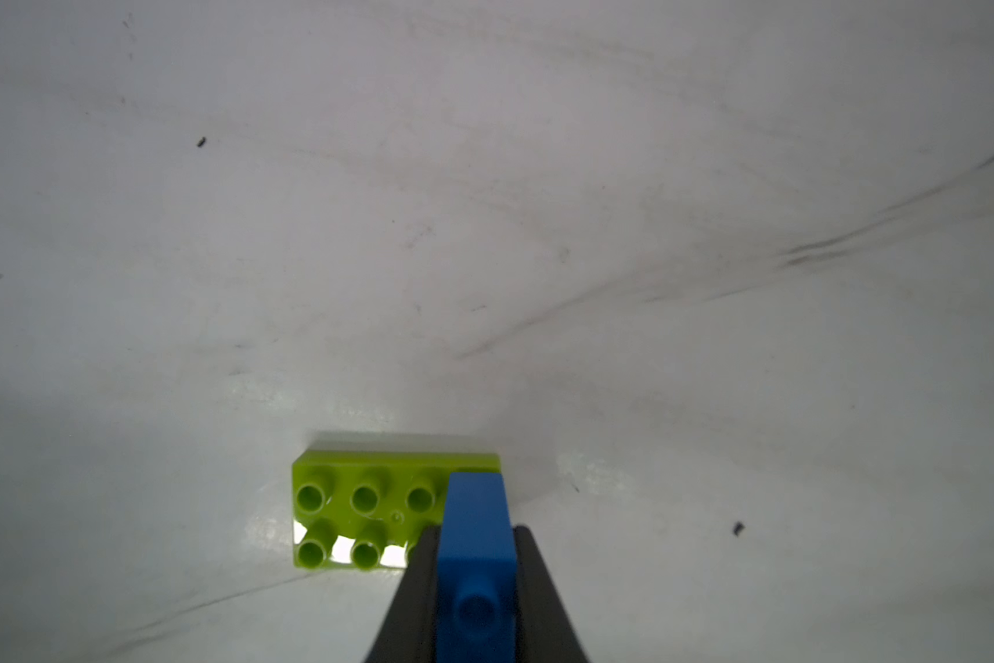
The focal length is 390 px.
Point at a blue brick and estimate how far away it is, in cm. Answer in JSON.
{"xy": [477, 558], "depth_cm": 7.5}
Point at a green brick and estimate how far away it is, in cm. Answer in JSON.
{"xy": [368, 497], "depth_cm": 11.5}
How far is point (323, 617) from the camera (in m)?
0.129
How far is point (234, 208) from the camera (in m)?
0.118
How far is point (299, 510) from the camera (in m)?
0.113
